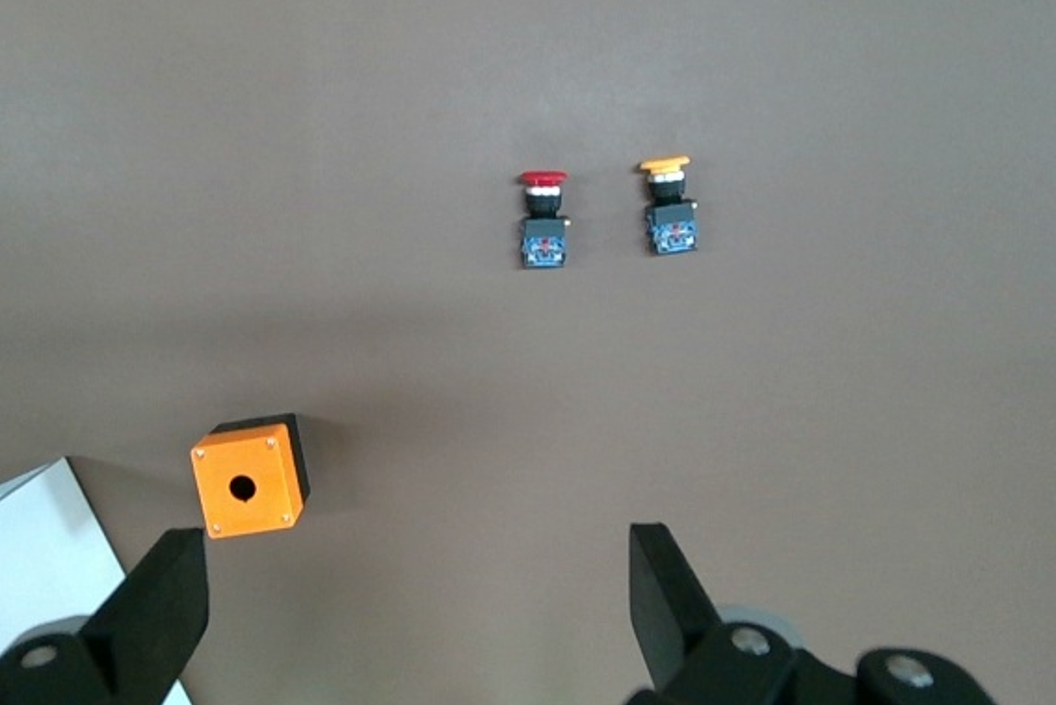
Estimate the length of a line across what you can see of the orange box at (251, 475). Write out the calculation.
Actual span: about 8.8 cm
Edge pixels: (197, 485), (305, 467)
Span in the image = sqrt((305 - 197)^2 + (485 - 467)^2) = 109 px
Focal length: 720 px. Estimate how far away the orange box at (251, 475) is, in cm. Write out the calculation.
Depth = focal length * actual span / span in the image = 720 * 8.8 / 109 = 58.1 cm
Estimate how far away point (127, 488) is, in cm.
64.4
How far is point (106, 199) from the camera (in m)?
0.61
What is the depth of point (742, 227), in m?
0.61
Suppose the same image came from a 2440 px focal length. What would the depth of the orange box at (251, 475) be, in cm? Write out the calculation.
Depth = focal length * actual span / span in the image = 2440 * 8.8 / 109 = 197.0 cm
